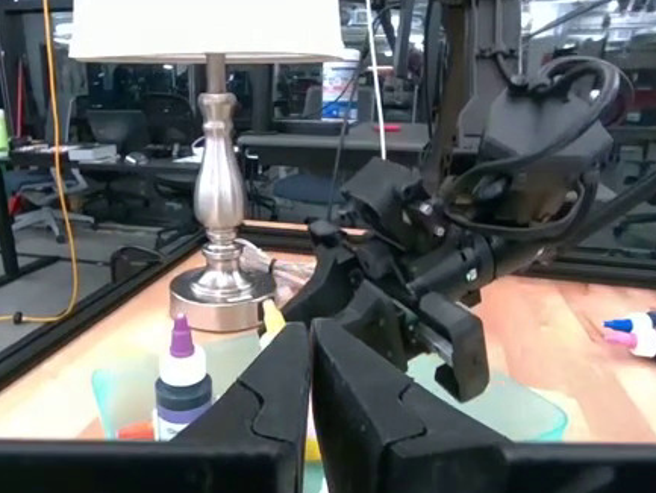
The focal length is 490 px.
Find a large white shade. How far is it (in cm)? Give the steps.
Location: (146, 20)
Endpoints: (74, 21), (338, 21)
Size in pixels = 338 - 74 = 264 px
True size ≈ 26.2 cm
Depth = focal length · true size / size in pixels = 490 · 26.2 / 264 = 48.6 cm
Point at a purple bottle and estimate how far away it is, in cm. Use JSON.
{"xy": [182, 387], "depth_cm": 24.5}
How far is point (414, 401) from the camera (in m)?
0.067
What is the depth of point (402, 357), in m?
0.293
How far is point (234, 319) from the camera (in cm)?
52.2
